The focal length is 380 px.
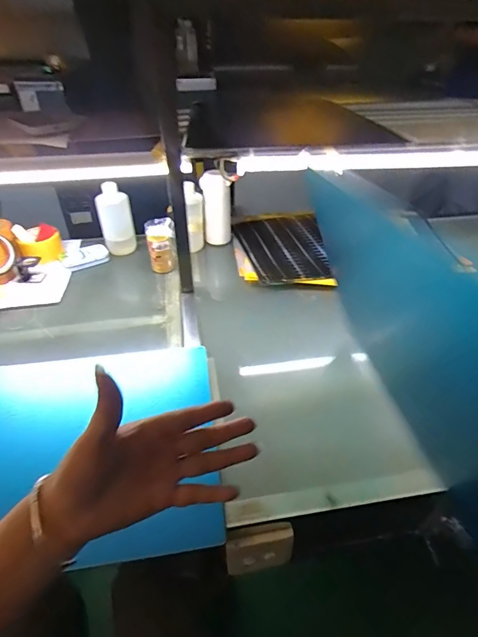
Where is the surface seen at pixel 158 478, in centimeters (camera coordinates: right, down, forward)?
(-6.5, 13.0, 30.9)

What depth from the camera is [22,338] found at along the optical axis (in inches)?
27.77

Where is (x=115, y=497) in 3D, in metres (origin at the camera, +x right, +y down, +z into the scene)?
(-0.095, 0.138, 0.294)

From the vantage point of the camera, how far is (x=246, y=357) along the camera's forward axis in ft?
3.31

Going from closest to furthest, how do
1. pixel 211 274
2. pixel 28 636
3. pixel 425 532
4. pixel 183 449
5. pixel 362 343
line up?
pixel 183 449 → pixel 28 636 → pixel 425 532 → pixel 362 343 → pixel 211 274

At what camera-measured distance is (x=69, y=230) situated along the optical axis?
5.823 feet

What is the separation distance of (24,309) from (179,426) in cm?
61.8

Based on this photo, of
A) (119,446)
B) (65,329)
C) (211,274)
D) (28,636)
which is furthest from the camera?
(211,274)

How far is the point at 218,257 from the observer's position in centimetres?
105.2

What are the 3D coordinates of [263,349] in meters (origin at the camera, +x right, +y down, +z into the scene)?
(0.065, 0.082, 1.009)

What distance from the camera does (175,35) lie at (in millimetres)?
1844

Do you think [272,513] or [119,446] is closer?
[119,446]

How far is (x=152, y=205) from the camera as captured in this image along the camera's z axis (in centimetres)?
94.4

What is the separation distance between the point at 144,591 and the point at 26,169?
0.70m

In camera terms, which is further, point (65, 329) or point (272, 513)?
point (65, 329)

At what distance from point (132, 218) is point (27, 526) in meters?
0.78

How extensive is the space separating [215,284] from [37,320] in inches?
18.48

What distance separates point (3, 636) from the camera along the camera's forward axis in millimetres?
454

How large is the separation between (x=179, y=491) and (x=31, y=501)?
11.2 centimetres

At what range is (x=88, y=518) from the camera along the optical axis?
0.29 m

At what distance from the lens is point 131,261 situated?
36.68 inches

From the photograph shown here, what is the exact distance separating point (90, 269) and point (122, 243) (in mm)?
102
